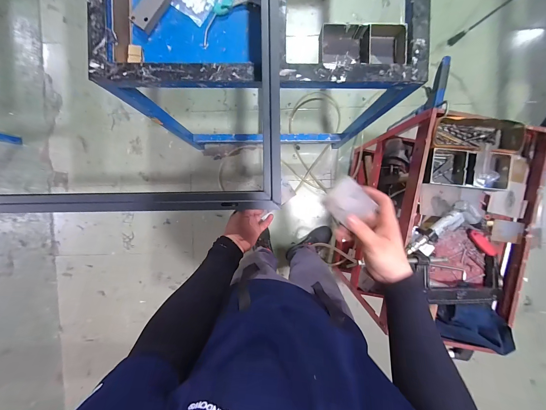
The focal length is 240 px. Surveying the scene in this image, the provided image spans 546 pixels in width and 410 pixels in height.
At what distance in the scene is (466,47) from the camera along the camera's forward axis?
1405 millimetres

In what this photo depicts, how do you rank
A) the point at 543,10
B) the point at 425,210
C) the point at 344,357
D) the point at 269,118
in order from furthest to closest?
the point at 543,10 → the point at 425,210 → the point at 269,118 → the point at 344,357

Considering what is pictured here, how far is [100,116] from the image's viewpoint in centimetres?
138.2

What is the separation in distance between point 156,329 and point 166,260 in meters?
1.16

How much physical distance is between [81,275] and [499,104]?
2755mm

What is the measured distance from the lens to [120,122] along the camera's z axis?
4.530 ft

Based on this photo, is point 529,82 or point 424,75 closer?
point 424,75

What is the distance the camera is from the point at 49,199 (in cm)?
51.9

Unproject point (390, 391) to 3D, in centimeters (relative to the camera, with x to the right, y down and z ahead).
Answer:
(12.6, 20.1, 26.0)

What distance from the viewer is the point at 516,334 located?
1.58 metres

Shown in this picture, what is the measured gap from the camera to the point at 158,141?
1.39 metres

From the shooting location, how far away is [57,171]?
4.643 feet

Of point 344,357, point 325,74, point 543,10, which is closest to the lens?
point 344,357

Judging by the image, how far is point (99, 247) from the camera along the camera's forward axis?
4.868 feet

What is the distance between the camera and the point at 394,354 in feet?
1.25

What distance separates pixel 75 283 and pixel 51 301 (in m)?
0.32

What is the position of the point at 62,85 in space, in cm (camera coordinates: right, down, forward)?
(-122.1, -69.4, 140.5)

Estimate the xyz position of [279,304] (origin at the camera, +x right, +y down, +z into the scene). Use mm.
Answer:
(11, 178, 434)

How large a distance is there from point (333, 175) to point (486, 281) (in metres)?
0.84

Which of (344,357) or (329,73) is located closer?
(344,357)

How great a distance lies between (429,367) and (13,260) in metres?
2.04

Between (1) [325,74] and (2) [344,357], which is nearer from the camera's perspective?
(2) [344,357]

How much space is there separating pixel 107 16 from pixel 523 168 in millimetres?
1218
